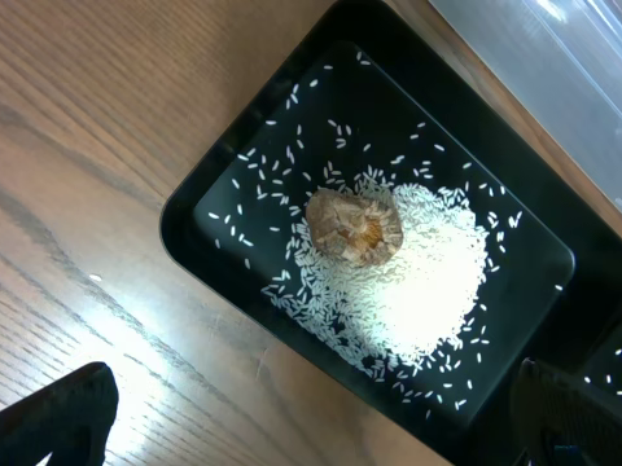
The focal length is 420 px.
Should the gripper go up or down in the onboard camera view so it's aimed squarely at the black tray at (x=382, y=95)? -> up
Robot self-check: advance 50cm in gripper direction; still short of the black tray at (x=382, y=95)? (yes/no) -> no
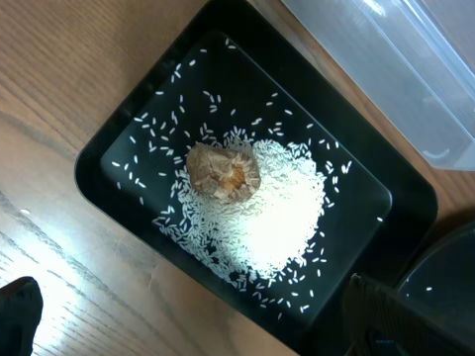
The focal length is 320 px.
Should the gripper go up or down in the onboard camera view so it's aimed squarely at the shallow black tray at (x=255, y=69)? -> up
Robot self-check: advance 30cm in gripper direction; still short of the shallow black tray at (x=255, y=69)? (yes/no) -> no
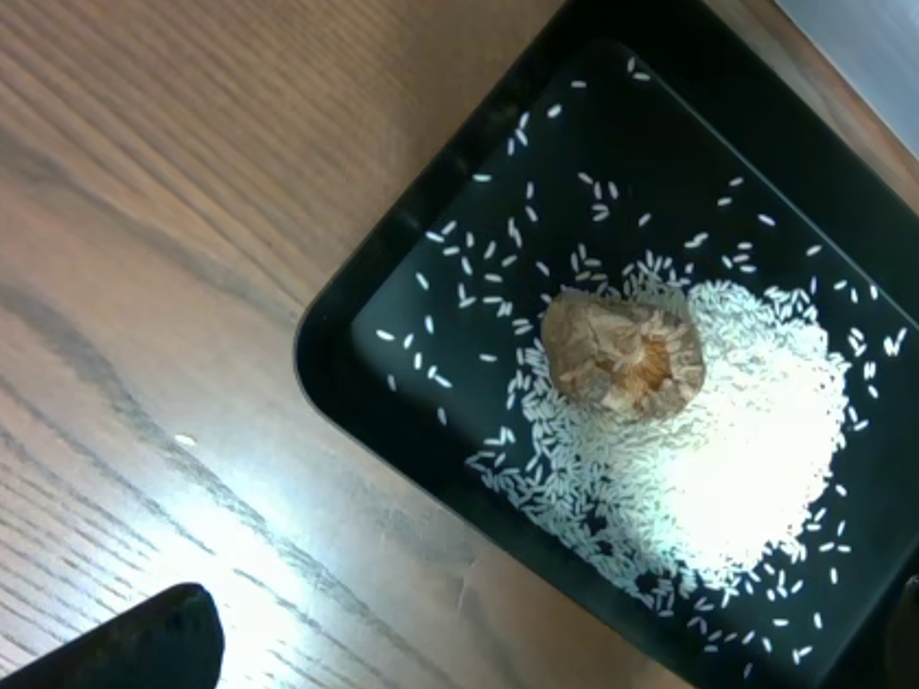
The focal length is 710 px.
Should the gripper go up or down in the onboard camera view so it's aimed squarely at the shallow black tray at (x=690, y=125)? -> up
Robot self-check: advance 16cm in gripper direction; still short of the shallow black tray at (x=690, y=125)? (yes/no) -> yes
